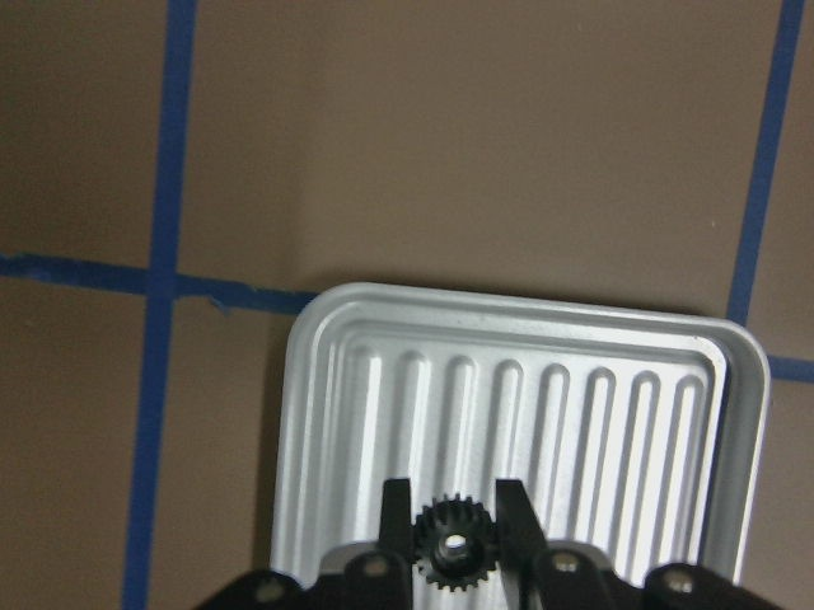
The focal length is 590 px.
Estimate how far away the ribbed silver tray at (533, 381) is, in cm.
24.5
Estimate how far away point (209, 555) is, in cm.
23.7
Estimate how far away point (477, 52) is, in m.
0.227
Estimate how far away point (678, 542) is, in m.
0.258
